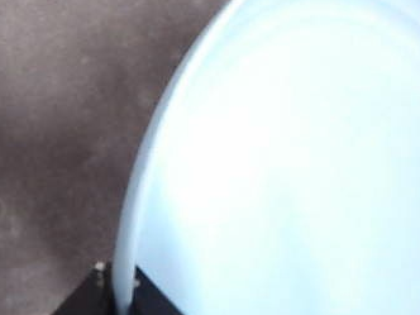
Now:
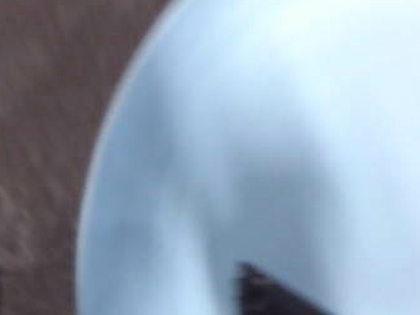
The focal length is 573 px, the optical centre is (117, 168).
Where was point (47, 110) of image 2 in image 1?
[24, 159]
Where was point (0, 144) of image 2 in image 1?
out of view
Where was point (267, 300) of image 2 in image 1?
on the gripper
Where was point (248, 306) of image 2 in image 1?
on the gripper
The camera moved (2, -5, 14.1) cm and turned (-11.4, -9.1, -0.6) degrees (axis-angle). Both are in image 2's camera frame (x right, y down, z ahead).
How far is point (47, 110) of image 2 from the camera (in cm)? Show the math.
Match in image 1: (24, 159)
Lens distortion: small
Without the rotation = (24, 159) rotated by (11.4, 9.1, 0.6) degrees = (116, 43)
Shift in x = 116 - 47 = 69 px
Pixels from centre = 116 - 117 = -1 px
Depth = (focal length × move right - pixels from centre × move ahead) / shift = (573 × 2 - (-1) × 14.1) / 69 = (1146 - (-14.1)) / 69 = 1160.1 / 69 = 16.8 cm
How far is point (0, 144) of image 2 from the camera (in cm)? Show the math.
Match in image 1: out of view, so can't triangulate
Depth by eye ≈ 16.5 cm
